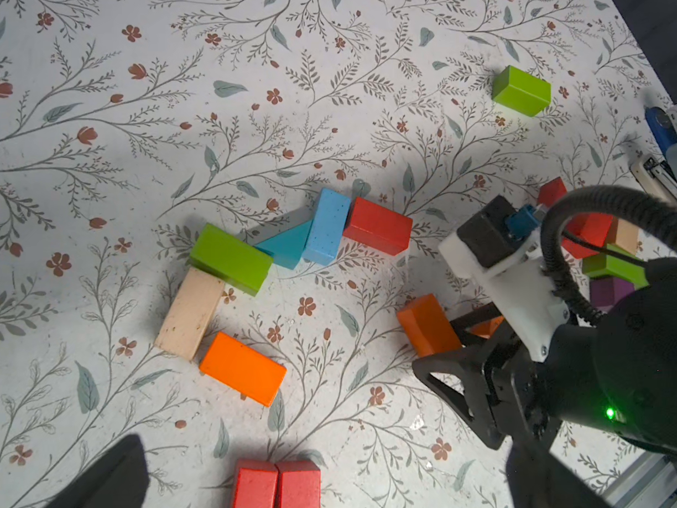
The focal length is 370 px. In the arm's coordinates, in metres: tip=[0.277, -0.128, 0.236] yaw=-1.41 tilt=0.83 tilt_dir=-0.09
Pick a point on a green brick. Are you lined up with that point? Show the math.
Green brick: at (232, 258)
Spot straight below the gripper: (254, 402)
Gap right in the image ≈ -0.024 m
Gap up in the image ≈ 0.099 m
Image right, in the arm's axes = (cos(yaw), sin(yaw)) = (cos(-1.41), sin(-1.41)) = (0.160, -0.987)
Image up, in the arm's axes = (-sin(yaw), cos(yaw)) = (0.987, 0.160)
Move = gap right × image right + gap up × image up = -0.024 × (0.160, -0.987) + 0.099 × (0.987, 0.160) = (0.094, 0.040) m
Target = tip + move = (0.277, -0.128) + (0.094, 0.040) = (0.371, -0.088) m
Length of the move = √(0.094² + 0.040²) = 0.102 m
Lined up (within 0.02 m)? 0.102 ≥ 0.02, so no
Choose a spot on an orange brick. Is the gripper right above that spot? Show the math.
Orange brick: at (241, 367)
Spot straight below the gripper: (254, 402)
Gap right in the image ≈ -0.011 m
Gap up in the image ≈ 0.023 m
Image right, in the arm's axes = (cos(yaw), sin(yaw)) = (cos(-1.41), sin(-1.41)) = (0.160, -0.987)
Image up, in the arm's axes = (-sin(yaw), cos(yaw)) = (0.987, 0.160)
Move = gap right × image right + gap up × image up = -0.011 × (0.160, -0.987) + 0.023 × (0.987, 0.160) = (0.021, 0.015) m
Target = tip + move = (0.277, -0.128) + (0.021, 0.015) = (0.298, -0.113) m
Length of the move = √(0.021² + 0.015²) = 0.026 m
Lined up (within 0.02 m)? 0.026 ≥ 0.02, so no
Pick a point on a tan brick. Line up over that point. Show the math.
Tan brick: at (188, 321)
Spot straight below the gripper: (254, 402)
Gap right in the image ≈ -0.051 m
Gap up in the image ≈ 0.053 m
Image right, in the arm's axes = (cos(yaw), sin(yaw)) = (cos(-1.41), sin(-1.41)) = (0.160, -0.987)
Image up, in the arm's axes = (-sin(yaw), cos(yaw)) = (0.987, 0.160)
Move = gap right × image right + gap up × image up = -0.051 × (0.160, -0.987) + 0.053 × (0.987, 0.160) = (0.044, 0.059) m
Target = tip + move = (0.277, -0.128) + (0.044, 0.059) = (0.321, -0.069) m
Length of the move = √(0.044² + 0.059²) = 0.074 m
Lined up already (within 0.02 m)? 0.074 ≥ 0.02, so no
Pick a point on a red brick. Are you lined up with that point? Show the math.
Red brick: at (376, 227)
Spot straight below the gripper: (254, 402)
Gap right in the image ≈ 0.100 m
Gap up in the image ≈ 0.136 m
Image right, in the arm's axes = (cos(yaw), sin(yaw)) = (cos(-1.41), sin(-1.41)) = (0.160, -0.987)
Image up, in the arm's axes = (-sin(yaw), cos(yaw)) = (0.987, 0.160)
Move = gap right × image right + gap up × image up = 0.100 × (0.160, -0.987) + 0.136 × (0.987, 0.160) = (0.150, -0.077) m
Target = tip + move = (0.277, -0.128) + (0.150, -0.077) = (0.427, -0.205) m
Length of the move = √(0.150² + (-0.077)²) = 0.169 m
Lined up (within 0.02 m)? 0.169 ≥ 0.02, so no
